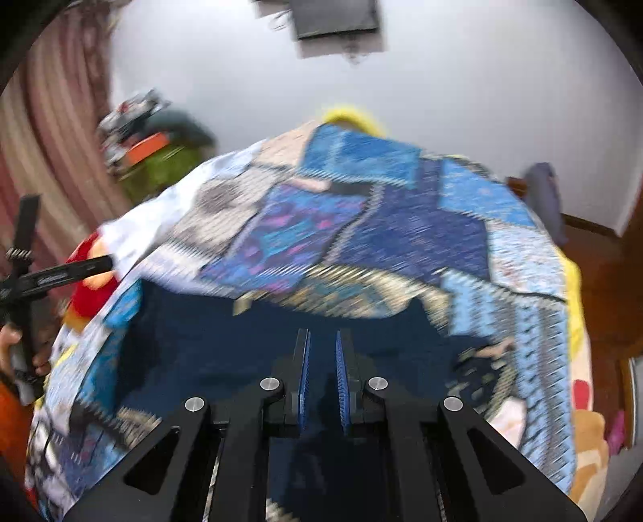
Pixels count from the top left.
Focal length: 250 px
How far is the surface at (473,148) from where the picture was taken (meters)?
Approximately 1.020 m
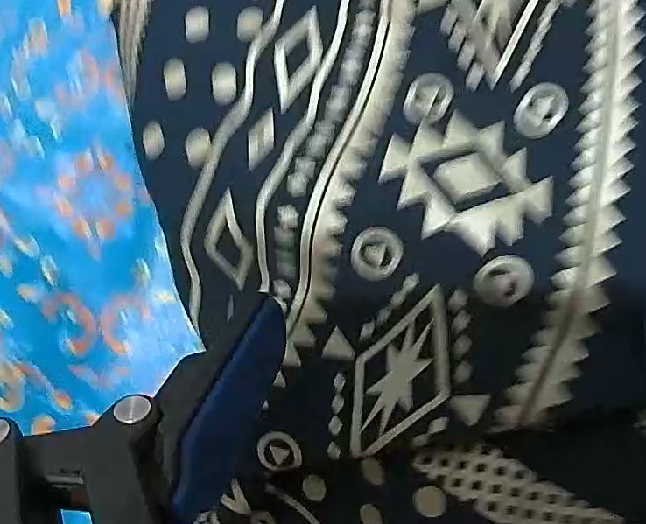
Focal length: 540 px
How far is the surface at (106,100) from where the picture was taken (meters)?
Approximately 0.177 m
